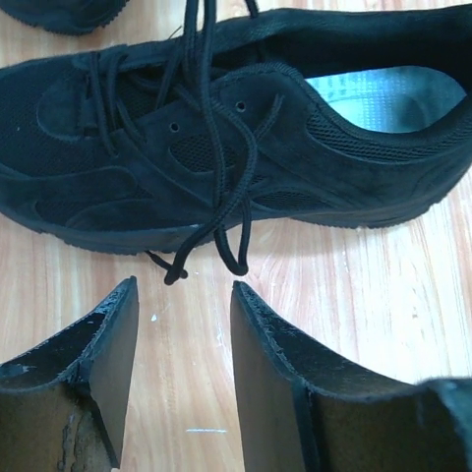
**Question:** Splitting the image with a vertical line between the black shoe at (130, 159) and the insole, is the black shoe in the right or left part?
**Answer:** Left.

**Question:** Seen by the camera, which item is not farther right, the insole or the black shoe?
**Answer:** The black shoe.

